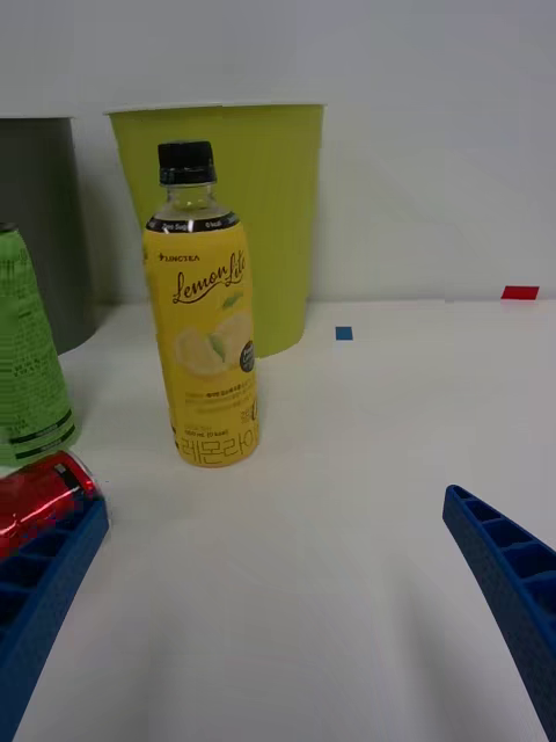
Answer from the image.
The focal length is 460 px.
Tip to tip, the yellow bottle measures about 20.6 cm.
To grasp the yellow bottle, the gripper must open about 6.1 cm.
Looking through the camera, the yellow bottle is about 26.9 cm away.
